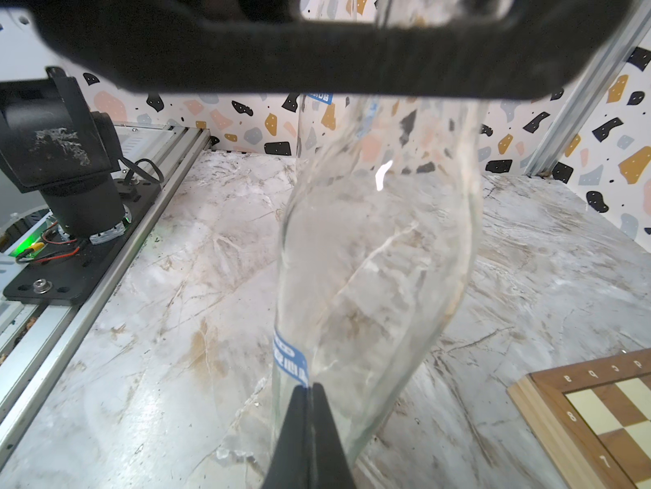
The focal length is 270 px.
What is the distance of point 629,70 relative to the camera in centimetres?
47.8

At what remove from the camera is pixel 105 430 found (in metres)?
0.184

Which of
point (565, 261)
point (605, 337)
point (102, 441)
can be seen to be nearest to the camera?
point (102, 441)

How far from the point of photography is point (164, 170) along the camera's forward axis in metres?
0.424

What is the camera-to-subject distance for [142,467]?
17.4cm

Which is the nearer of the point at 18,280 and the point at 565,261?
the point at 18,280

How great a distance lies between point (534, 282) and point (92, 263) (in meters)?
0.505

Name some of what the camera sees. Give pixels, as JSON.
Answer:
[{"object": "blue label", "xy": [290, 360]}, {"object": "clear glass bottle", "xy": [380, 254]}]

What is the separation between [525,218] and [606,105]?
258mm

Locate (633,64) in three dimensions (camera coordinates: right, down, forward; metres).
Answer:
(0.497, -0.272, 0.475)

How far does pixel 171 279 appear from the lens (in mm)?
281

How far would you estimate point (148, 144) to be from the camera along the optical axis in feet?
1.566

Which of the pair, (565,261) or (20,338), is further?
(565,261)

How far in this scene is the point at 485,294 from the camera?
1.075ft

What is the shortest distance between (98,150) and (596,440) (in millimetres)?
448

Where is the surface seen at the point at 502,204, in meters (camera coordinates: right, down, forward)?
(0.298, -0.063, 0.483)

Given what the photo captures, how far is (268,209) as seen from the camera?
1.277 ft

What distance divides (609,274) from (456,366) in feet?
0.954
